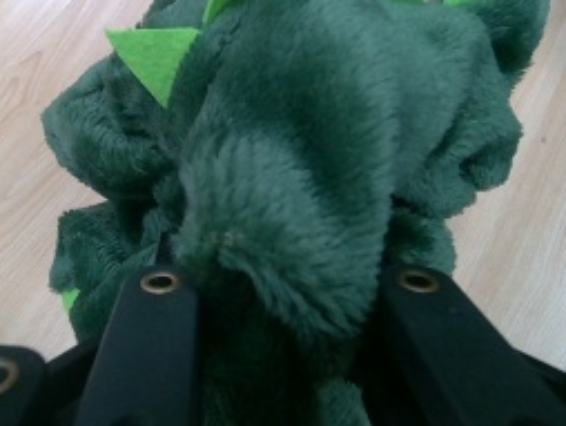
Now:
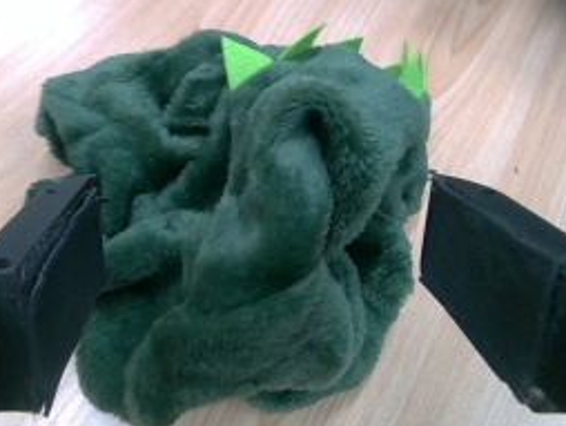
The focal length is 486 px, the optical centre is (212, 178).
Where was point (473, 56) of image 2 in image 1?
hidden
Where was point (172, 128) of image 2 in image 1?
moved
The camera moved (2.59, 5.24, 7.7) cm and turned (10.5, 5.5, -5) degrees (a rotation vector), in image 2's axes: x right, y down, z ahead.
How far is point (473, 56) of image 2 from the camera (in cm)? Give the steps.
Same point in image 1: hidden, so can't triangulate
Depth by eye ≈ 26.8 cm
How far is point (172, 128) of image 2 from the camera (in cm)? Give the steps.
Same point in image 1: it moved, so can't triangulate
Depth by eye ≈ 18.1 cm
